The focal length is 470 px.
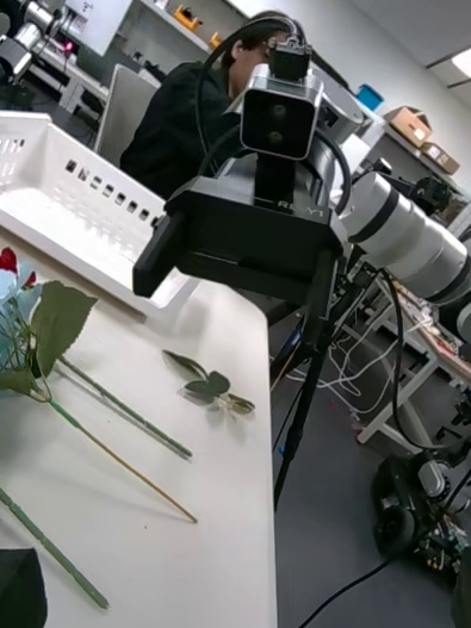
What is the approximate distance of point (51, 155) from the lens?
2.754ft

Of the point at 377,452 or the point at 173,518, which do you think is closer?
the point at 173,518

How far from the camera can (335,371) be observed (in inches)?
135.46

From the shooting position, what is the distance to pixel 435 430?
3.463 metres

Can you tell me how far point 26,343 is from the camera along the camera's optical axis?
0.419m

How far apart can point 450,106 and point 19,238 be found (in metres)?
5.528

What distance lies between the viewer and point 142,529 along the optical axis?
0.386 metres

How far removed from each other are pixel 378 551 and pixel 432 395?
2615mm

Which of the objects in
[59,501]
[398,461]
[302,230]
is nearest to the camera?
[302,230]

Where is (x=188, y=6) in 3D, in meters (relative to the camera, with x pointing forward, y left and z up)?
(4.729, 0.459, 3.058)

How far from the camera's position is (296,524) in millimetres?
1794

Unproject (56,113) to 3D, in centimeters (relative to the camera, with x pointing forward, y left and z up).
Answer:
(469.6, 175.2, 196.7)

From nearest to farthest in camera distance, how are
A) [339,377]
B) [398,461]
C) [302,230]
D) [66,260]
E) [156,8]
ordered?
[302,230]
[66,260]
[398,461]
[339,377]
[156,8]

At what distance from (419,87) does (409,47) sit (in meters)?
0.422

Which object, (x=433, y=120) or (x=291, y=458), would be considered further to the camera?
(x=433, y=120)

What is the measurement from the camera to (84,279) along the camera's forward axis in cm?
68.8

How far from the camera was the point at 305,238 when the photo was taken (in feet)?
0.936

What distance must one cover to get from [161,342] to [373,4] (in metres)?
5.301

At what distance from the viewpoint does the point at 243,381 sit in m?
0.729

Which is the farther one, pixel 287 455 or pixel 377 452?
pixel 377 452

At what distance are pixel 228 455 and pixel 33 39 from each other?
1967mm

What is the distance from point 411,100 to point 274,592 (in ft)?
18.503

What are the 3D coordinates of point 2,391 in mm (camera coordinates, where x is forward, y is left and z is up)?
(422, 208, -70)
